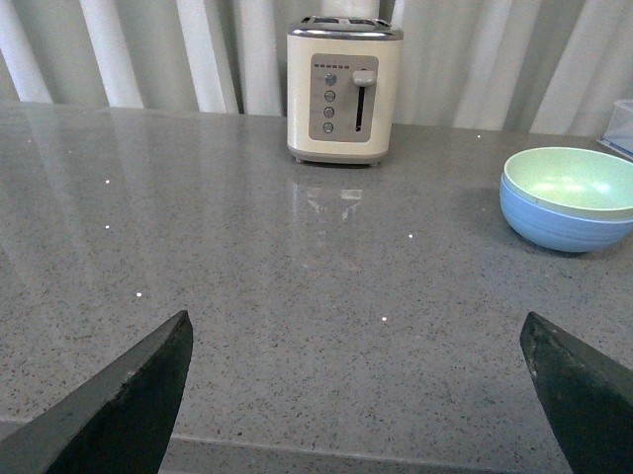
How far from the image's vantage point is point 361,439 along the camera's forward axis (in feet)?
0.74

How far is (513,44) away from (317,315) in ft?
2.12

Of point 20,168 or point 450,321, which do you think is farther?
point 20,168

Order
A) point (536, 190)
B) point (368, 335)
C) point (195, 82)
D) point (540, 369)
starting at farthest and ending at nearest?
point (195, 82), point (536, 190), point (368, 335), point (540, 369)

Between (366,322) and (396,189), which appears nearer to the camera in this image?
(366,322)

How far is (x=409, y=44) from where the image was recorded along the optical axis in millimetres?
700

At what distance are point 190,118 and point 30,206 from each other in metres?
0.41

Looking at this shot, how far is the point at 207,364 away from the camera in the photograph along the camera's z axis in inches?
10.61

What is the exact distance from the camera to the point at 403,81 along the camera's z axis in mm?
739

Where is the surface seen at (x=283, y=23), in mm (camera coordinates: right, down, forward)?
(-59, -399, 711)

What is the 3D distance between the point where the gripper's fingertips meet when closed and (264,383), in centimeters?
17.7

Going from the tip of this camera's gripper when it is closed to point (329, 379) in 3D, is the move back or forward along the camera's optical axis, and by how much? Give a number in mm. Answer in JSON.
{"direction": "forward", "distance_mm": 160}

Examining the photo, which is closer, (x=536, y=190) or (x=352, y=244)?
(x=352, y=244)

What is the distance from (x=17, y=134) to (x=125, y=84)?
0.717 ft

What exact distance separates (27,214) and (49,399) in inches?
11.16

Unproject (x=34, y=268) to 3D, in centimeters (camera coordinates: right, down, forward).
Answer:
(-25.7, 2.3, 35.7)

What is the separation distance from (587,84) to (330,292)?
0.69 m

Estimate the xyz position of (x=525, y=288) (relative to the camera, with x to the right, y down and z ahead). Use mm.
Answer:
(188, 41, 351)

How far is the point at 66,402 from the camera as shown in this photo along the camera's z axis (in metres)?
0.07

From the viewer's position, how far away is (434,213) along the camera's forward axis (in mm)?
470

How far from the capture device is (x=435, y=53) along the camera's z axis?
72.2 cm

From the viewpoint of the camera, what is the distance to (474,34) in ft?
2.29

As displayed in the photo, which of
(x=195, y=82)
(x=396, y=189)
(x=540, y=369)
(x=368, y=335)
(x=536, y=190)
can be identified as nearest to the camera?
(x=540, y=369)

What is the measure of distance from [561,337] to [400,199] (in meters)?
0.42

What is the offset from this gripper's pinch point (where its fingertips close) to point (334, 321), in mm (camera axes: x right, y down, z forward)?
(6, 40, 208)

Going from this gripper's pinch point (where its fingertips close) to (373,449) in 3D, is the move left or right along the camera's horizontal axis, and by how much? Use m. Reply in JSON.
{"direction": "right", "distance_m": 0.024}

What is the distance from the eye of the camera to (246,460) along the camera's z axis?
0.22 meters
